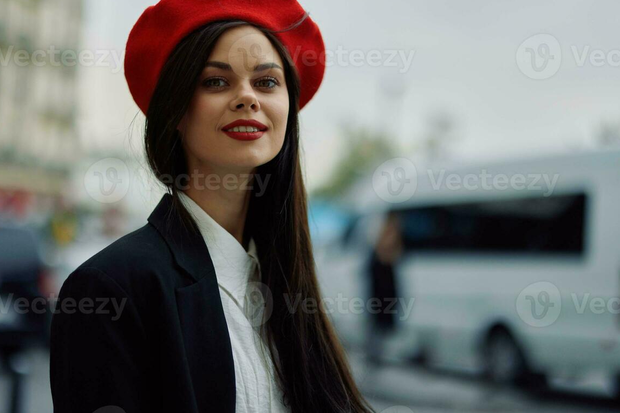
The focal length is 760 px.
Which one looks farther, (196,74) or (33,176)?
(33,176)

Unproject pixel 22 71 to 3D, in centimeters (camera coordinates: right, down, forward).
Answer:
(-1634, -769, 4287)

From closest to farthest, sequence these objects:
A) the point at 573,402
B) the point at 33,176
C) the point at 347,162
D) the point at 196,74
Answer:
the point at 196,74 < the point at 573,402 < the point at 33,176 < the point at 347,162

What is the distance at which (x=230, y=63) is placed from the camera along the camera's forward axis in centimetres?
166

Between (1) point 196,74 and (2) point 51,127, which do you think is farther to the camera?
(2) point 51,127

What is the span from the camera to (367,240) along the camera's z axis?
35.9ft

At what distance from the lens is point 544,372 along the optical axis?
336 inches

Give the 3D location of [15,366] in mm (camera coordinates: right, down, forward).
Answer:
(-2005, 1089, 5165)

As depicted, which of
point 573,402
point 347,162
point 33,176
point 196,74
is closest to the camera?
point 196,74

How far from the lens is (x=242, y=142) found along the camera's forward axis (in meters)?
1.70

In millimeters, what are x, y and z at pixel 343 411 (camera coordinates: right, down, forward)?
(77, 478, 1787)

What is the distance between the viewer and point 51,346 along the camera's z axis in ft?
4.77

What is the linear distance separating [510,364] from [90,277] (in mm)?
8165

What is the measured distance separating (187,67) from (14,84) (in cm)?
4386

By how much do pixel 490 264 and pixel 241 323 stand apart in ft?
25.8

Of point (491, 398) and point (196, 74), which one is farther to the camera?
point (491, 398)

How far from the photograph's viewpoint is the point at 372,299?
879cm

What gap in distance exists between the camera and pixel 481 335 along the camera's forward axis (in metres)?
9.20

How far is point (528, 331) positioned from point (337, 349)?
7184mm

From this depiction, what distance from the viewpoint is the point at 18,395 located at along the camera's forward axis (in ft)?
16.4

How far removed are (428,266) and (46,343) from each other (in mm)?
4960

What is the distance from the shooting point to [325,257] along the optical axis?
39.5ft

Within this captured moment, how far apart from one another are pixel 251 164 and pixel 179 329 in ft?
1.42
